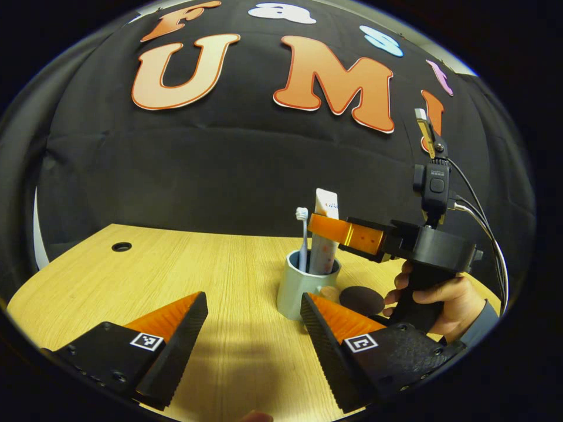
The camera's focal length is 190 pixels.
Question: Is the gap between the camera and the white toothpaste tube @ column 327, row 206 smaller than 20 inches? Reply YES or NO.
Answer: YES

Question: Seen from the camera, which is farther off, the point at column 163, row 129 or the dark round coaster @ column 361, row 299?
Answer: The point at column 163, row 129 sits farther back.

Question: Distance of the point at column 307, row 274 from the lens?
Answer: That's 8.8 inches.

Question: what is distance of the wooden desktop @ column 173, row 275 to the camera
Answer: 12.3 inches.

Question: please estimate depth for the white toothbrush @ column 304, row 257
Answer: Somewhere near 10.9 inches.

Question: Checking: how far is the point at column 327, row 105 from my camera right now?
Answer: Somewhere near 16.7 inches.

Question: Which one's further back, the point at column 261, row 160 or the point at column 169, row 259?
Answer: The more distant is the point at column 261, row 160.

